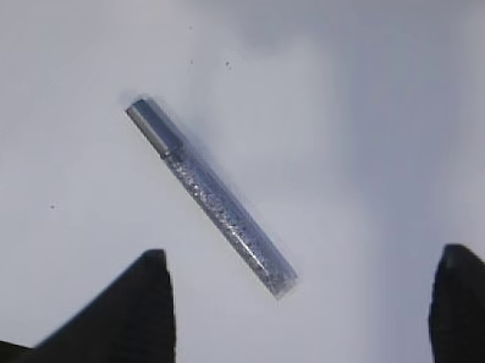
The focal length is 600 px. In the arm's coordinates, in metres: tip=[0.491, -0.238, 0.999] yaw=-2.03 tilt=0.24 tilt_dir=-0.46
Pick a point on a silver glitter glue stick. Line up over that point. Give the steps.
Silver glitter glue stick: at (196, 176)
Spot straight below the gripper: (292, 116)
Gap right in the picture: about -0.051 m
Gap up in the picture: about -0.030 m
Picture right, in the arm's axes = (cos(yaw), sin(yaw)) = (cos(-2.03), sin(-2.03)) = (-0.443, -0.896)
Picture up, in the arm's axes = (-sin(yaw), cos(yaw)) = (0.896, -0.443)
Move = gap right * picture right + gap up * picture up = -0.051 * (-0.443, -0.896) + (-0.030) * (0.896, -0.443) = (-0.004, 0.059) m
New position = tip + move = (0.491, -0.238) + (-0.004, 0.059) = (0.487, -0.179) m
Length of the move = sqrt((-0.004)^2 + 0.059^2) = 0.059 m
Lined up before the move (within 0.02 m)? 0.059 >= 0.02, so no
